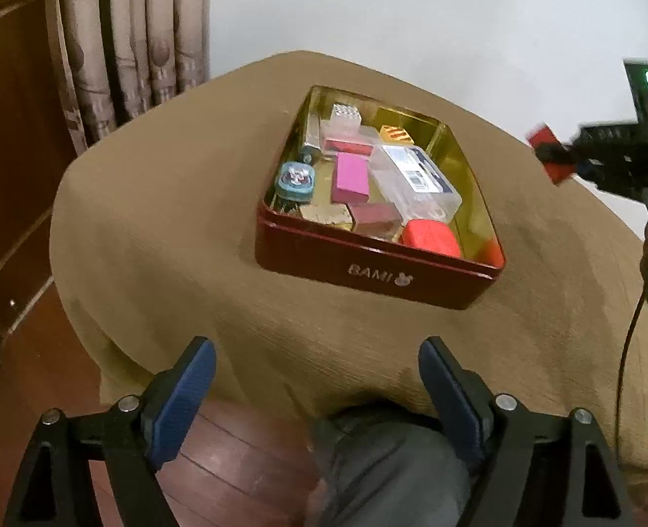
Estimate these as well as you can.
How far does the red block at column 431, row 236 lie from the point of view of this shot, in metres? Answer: 0.234 m
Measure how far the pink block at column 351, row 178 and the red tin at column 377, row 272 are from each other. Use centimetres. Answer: 10.3 cm
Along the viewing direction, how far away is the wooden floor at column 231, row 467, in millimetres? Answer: 552 mm
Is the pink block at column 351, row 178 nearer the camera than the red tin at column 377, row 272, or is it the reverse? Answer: the red tin
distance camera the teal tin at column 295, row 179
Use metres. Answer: 0.237 m
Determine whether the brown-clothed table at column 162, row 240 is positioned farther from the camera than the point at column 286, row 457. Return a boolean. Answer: false
